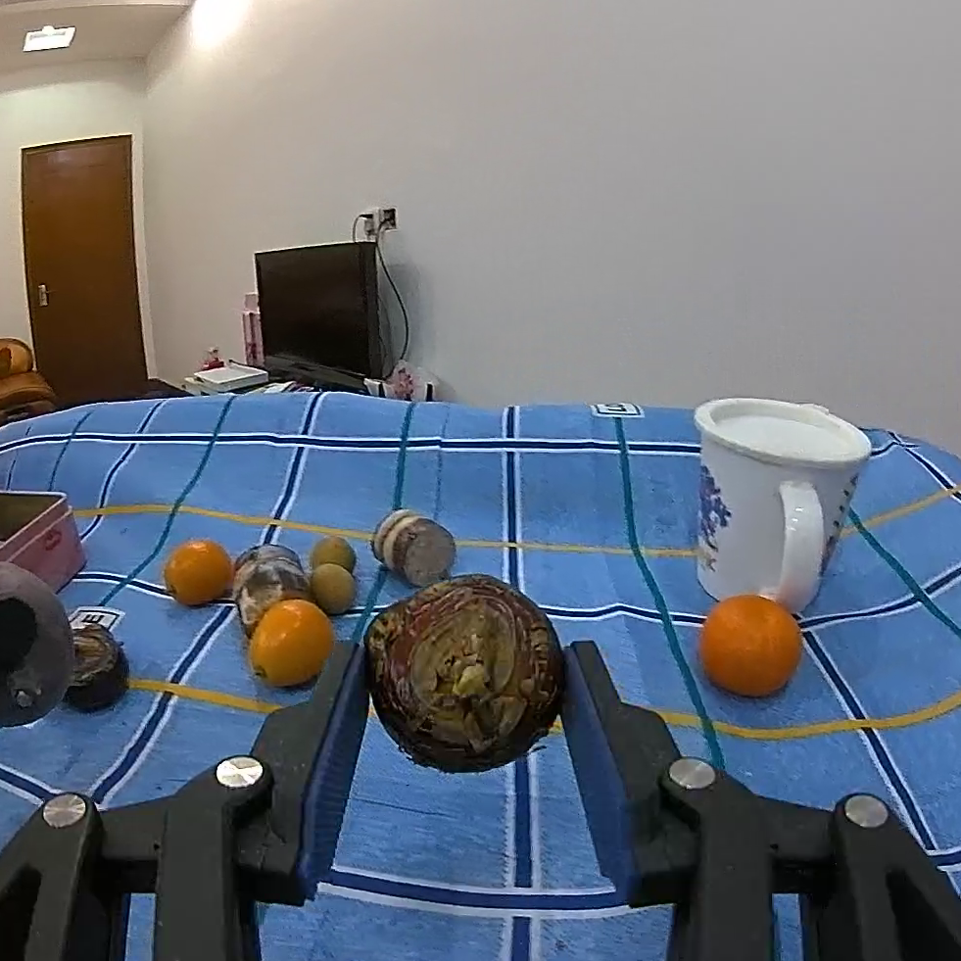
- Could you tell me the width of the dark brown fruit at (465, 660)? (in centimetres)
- 3.7 cm
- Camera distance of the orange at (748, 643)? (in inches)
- 8.9 in
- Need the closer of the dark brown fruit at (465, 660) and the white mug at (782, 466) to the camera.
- the dark brown fruit
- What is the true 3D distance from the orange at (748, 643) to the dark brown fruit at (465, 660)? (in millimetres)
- 171 mm
